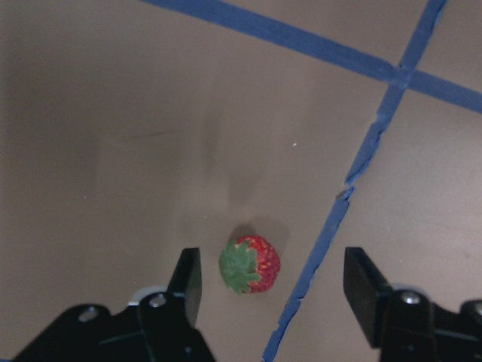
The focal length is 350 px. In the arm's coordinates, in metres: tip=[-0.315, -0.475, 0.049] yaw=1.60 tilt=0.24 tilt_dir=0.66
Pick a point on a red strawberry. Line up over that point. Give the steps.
Red strawberry: at (250, 264)
Where the gripper would land: (257, 215)
Offset right in the picture ≈ -0.006 m
Offset up in the picture ≈ -0.016 m
Picture right, in the arm's axes = (cos(yaw), sin(yaw)) = (cos(1.60), sin(1.60)) = (-0.029, 1.000)
Picture up, in the arm's axes = (-sin(yaw), cos(yaw)) = (-1.000, -0.029)
Move = offset right * picture right + offset up * picture up = -0.006 * (-0.029, 1.000) + (-0.016) * (-1.000, -0.029) = (0.016, -0.006) m
Target = tip + move = (-0.315, -0.475) + (0.016, -0.006) = (-0.299, -0.481) m
Length of the move = sqrt(0.016^2 + (-0.006)^2) = 0.017 m
Lined up already (within 0.02 m)? 0.017 < 0.02, so yes
